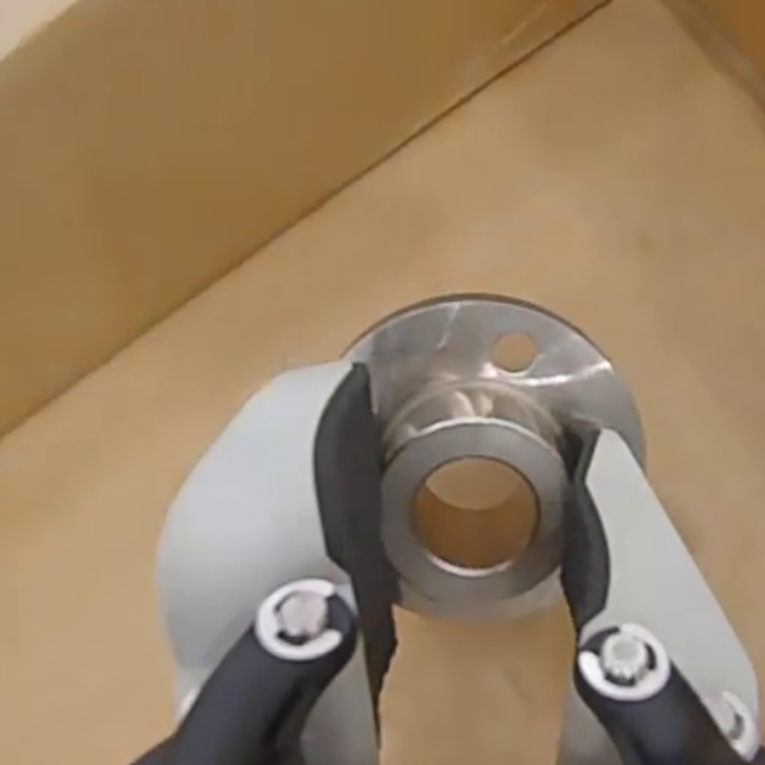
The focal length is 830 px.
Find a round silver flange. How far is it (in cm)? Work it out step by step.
Position in the image: (486, 389)
Opposite edges: (475, 294), (537, 606)
Size in the image = sqrt((537 - 475)**2 + (606 - 294)**2) = 318 px
Physical size ~ 5.2 cm
Depth = focal length * physical size / size in the image = 830 * 5.2 / 318 = 13.6 cm
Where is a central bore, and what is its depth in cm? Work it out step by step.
Position in the image: (470, 510)
Opposite edges: (411, 515), (538, 515)
Size in the image = 538 - 411 = 127 px
Physical size ~ 2.0 cm
Depth = focal length * physical size / size in the image = 830 * 2.0 / 127 = 13.1 cm
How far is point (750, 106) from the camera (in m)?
0.167
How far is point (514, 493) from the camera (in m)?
0.134
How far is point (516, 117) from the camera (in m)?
0.178
